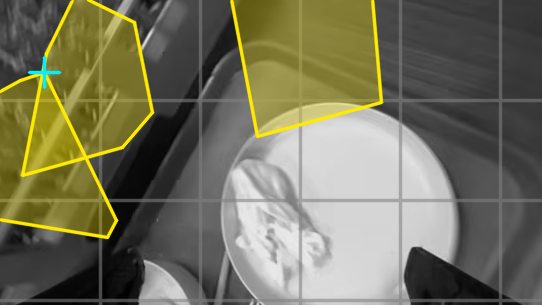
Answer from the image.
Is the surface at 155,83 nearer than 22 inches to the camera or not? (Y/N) Y
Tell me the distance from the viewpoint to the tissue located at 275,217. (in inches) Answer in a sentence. I'd estimate 9.9 inches.
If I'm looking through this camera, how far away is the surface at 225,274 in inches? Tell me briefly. About 10.4 inches.
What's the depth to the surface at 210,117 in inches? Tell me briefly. Approximately 11.7 inches.
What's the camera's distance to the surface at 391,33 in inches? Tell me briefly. 10.5 inches, roughly.
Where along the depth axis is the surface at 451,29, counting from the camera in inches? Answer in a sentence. I'd say 9.9 inches.
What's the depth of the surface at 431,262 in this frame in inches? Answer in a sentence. I'd say 3.1 inches.
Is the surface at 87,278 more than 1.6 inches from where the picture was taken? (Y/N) Y
